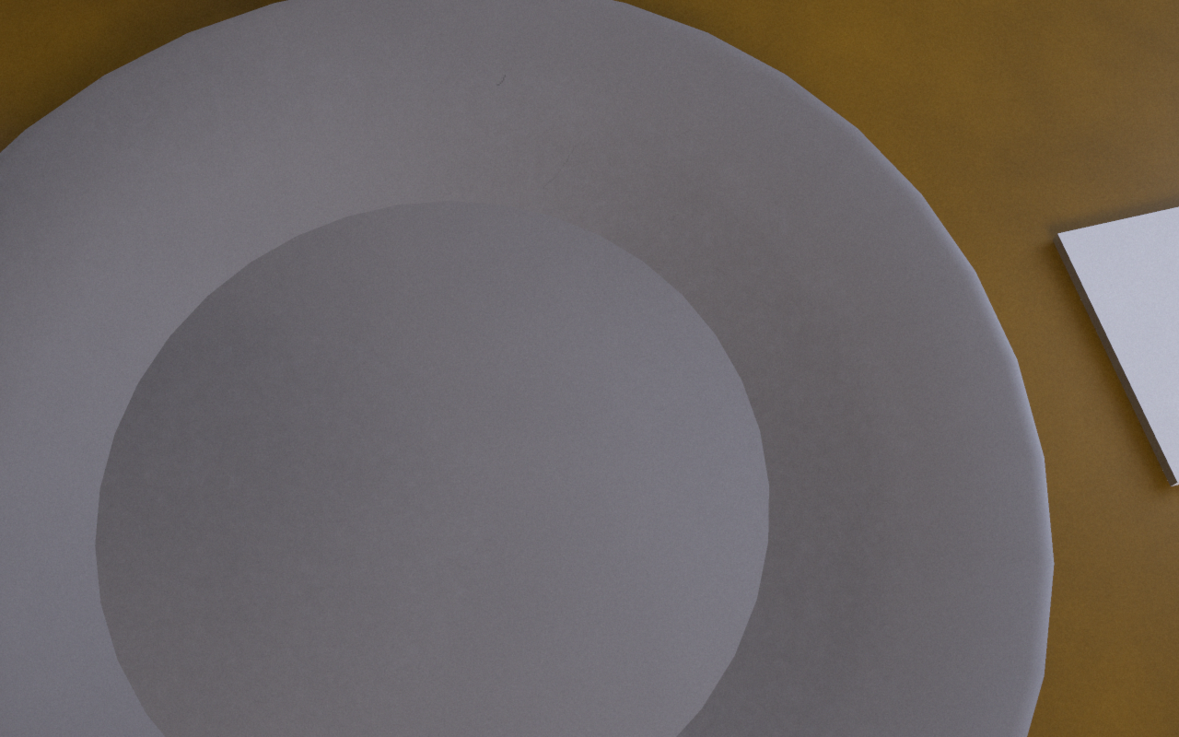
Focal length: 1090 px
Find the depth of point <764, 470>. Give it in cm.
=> 23.9 cm
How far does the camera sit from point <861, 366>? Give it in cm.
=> 24.1 cm
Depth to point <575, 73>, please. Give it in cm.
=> 26.8 cm
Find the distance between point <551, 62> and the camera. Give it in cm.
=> 26.8 cm
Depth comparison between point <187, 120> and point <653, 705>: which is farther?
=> Point <187, 120>
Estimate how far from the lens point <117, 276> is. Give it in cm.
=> 25.1 cm
